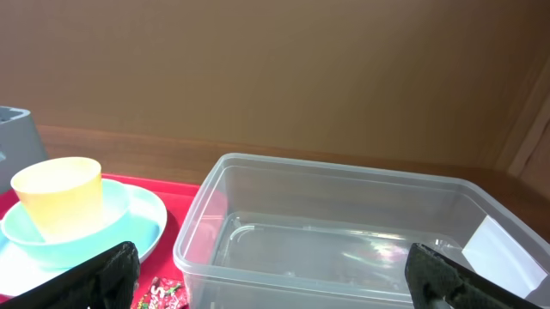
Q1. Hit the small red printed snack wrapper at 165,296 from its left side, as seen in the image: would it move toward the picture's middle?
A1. yes

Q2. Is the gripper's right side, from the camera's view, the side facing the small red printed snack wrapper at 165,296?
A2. no

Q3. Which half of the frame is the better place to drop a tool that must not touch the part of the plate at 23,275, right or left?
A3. right

